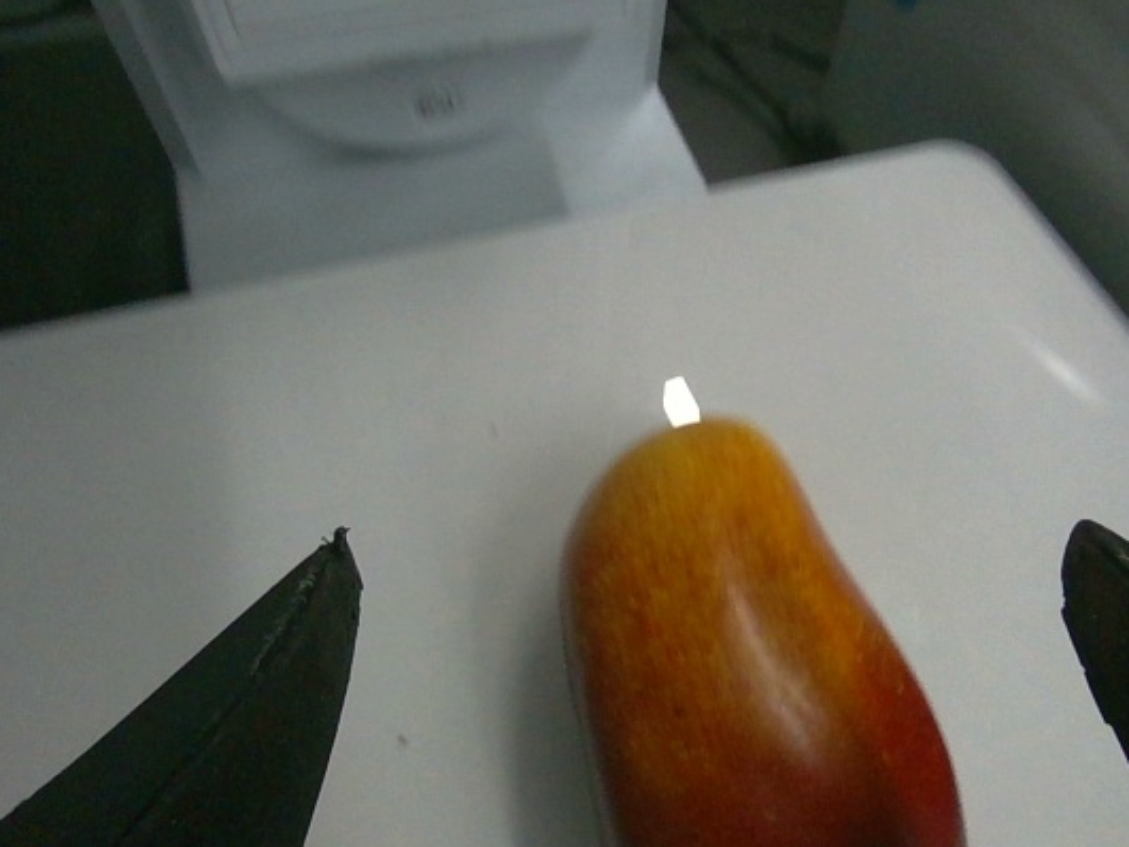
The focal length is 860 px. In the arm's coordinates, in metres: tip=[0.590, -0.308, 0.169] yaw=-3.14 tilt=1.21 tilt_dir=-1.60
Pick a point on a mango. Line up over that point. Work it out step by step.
Mango: at (760, 688)
Spot straight below the gripper: (667, 704)
Offset right in the picture ≈ 0.015 m
Offset up in the picture ≈ 0.002 m
Picture right, in the arm's axes = (cos(yaw), sin(yaw)) = (cos(-3.14), sin(-3.14)) = (-1.000, -0.002)
Picture up, in the arm's axes = (-sin(yaw), cos(yaw)) = (0.002, -1.000)
Move = offset right × picture right + offset up × picture up = 0.015 × (-1.000, -0.002) + 0.002 × (0.002, -1.000) = (-0.015, -0.002) m
Goal = tip + move = (0.590, -0.308) + (-0.015, -0.002) = (0.575, -0.310) m
Distance to move = √((-0.015)² + (-0.002)²) = 0.015 m
Lined up before moving (within 0.02 m)? 0.015 < 0.02, so yes
